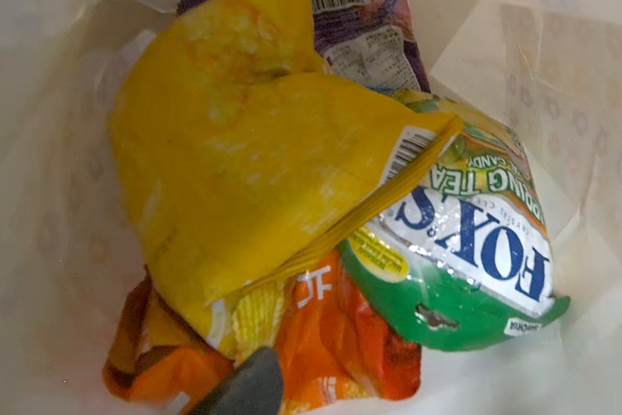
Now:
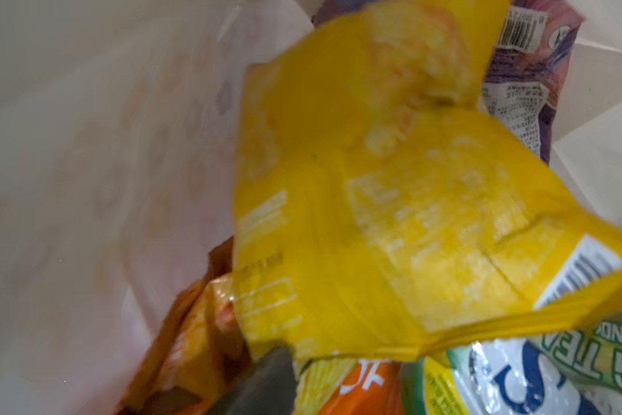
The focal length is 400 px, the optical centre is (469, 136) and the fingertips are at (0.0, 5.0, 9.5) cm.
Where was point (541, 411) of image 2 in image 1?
[435, 221]
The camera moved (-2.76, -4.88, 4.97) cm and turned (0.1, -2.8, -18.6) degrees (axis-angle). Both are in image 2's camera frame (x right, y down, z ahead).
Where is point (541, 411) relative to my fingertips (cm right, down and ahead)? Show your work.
Same point in image 1: (435, 221)
Lens distortion: small
Without the rotation = (435, 221) rotated by (-0.1, 2.8, 18.6) degrees = (429, 209)
Parallax in y = 209 - 411 = -202 px
Pixels from centre = 209 - 136 = 73 px
Depth = (focal length × move down - pixels from centre × move ahead) / parallax = (400 × (-4.88) - 73 × 4.97) / (-202) = (-1952 - 362.81) / (-202) = -2314.81 / (-202) = 11.5 cm
Right of the camera ≈ 2.1 cm
Down from the camera ≈ 7.5 cm
Offset = (right, down, depth) - fingertips = (2.1, 7.5, 11.5) - (0.0, 5.0, 9.5) = (2.1, 2.5, 2.0) cm
Between the fingers? no
